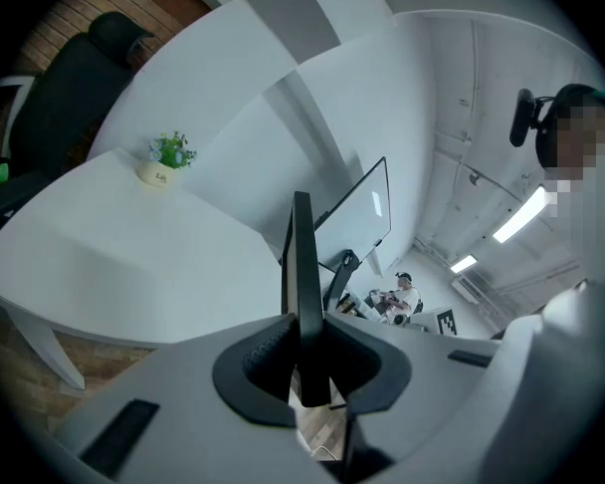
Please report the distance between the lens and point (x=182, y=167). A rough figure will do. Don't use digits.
Forty-two centimetres

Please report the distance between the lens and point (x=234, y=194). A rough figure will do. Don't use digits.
Eighty-two centimetres

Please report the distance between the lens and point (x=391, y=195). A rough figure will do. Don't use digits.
One hundred sixty-two centimetres

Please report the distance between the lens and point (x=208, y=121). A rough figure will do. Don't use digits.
Forty-two centimetres

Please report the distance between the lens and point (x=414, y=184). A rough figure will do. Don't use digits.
One hundred eighty-five centimetres

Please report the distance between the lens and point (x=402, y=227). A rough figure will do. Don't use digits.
Two hundred sixty-six centimetres

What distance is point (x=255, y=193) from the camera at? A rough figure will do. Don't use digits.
Ninety centimetres

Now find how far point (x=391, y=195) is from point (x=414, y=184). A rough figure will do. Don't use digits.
Sixty-nine centimetres

